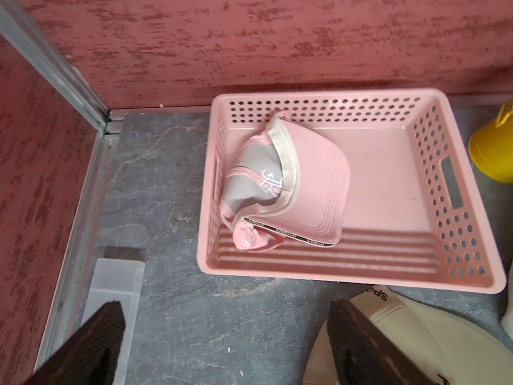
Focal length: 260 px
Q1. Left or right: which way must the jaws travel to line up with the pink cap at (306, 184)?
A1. right

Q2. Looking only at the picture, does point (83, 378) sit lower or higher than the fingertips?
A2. lower

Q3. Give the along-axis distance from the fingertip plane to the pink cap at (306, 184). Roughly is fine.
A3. 29 centimetres

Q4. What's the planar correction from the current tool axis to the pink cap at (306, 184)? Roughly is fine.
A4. right: 13 centimetres; down: 12 centimetres

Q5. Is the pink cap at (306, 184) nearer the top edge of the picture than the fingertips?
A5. yes

